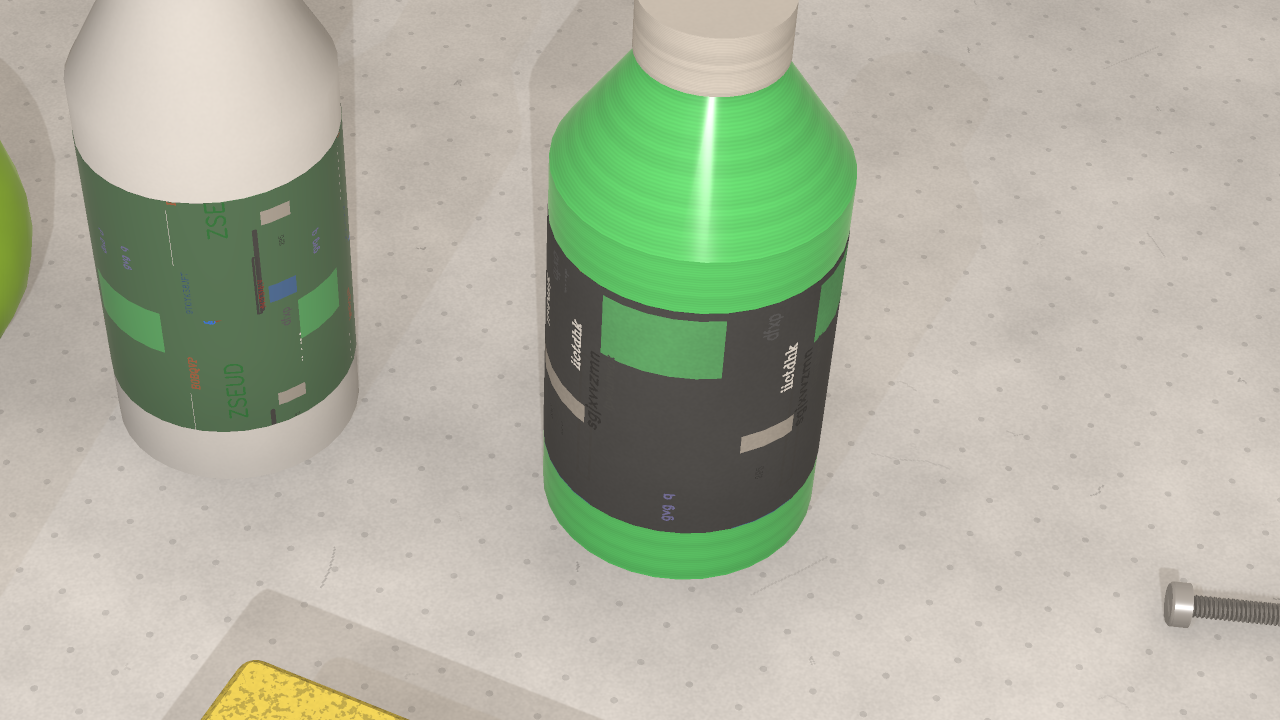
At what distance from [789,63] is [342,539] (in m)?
0.147

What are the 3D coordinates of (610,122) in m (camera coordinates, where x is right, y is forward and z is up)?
(-0.006, 0.415, 0.044)

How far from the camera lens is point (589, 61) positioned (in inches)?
23.76

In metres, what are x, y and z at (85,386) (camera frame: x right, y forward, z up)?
(-0.127, 0.507, -0.006)

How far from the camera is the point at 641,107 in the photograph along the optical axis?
409 mm

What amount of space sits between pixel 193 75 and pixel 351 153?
0.151 metres

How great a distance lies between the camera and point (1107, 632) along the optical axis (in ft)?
1.535

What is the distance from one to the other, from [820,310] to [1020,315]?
0.117 metres

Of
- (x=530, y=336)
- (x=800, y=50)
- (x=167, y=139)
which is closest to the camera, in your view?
(x=167, y=139)

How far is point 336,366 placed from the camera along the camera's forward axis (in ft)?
1.591

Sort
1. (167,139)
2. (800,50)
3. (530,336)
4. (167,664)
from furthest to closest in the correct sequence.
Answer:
(800,50), (530,336), (167,664), (167,139)

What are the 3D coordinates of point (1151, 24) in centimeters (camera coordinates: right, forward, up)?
(14.5, 62.7, 9.5)

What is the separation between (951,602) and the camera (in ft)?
1.548

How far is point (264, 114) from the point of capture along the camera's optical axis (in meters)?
0.427

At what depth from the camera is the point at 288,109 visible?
0.430 meters

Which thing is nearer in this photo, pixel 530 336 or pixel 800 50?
pixel 530 336

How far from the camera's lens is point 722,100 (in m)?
0.405

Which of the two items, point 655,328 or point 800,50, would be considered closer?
point 655,328

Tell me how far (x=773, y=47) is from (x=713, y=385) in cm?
7.0

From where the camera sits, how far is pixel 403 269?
54.0 cm

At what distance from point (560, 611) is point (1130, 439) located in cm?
14.1

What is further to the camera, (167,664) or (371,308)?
(371,308)

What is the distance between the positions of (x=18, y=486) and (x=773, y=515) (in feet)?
0.540
